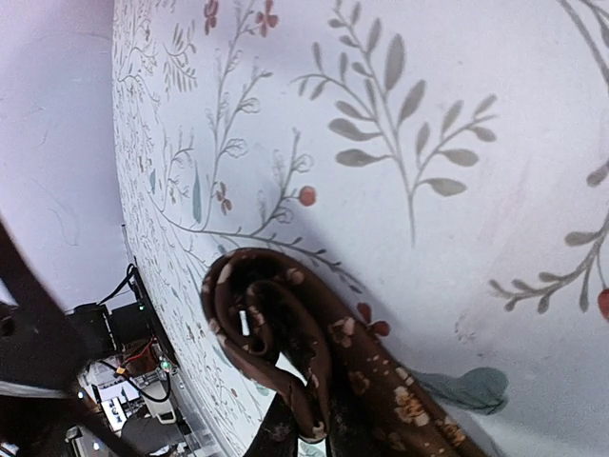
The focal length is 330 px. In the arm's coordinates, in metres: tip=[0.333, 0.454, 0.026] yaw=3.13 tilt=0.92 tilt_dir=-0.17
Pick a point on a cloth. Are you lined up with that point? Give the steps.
Cloth: pixel (363, 402)
Spot straight below the gripper: (334, 377)
Offset right in the picture ≈ 0.020 m
Offset up in the picture ≈ 0.011 m (measured parallel to the ground, though from here the point appears below the landing spot)
Picture right, in the arm's axes = (cos(yaw), sin(yaw)) = (cos(3.13), sin(3.13)) = (-1.000, 0.012)
Picture up, in the arm's axes = (-sin(yaw), cos(yaw)) = (-0.012, -1.000)
Move = offset right × picture right + offset up × picture up = 0.020 × (-1.000, 0.012) + 0.011 × (-0.012, -1.000) = (-0.020, -0.011) m
New position = tip + move = (0.333, 0.454) + (-0.020, -0.011) = (0.313, 0.443) m
Length of the move = √((-0.020)² + (-0.011)²) = 0.023 m
Lined up (within 0.02 m)? 0.023 ≥ 0.02, so no
